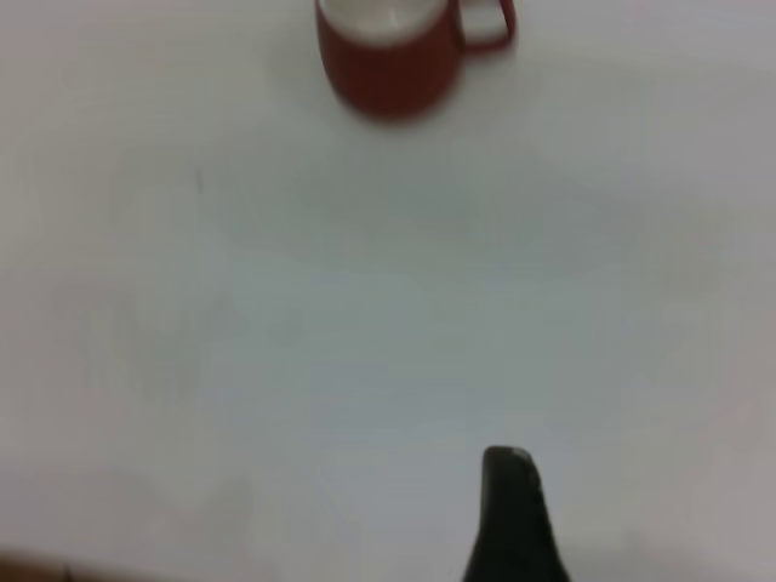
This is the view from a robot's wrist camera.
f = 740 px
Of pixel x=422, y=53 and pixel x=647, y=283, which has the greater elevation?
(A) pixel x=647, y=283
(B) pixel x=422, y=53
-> (B) pixel x=422, y=53
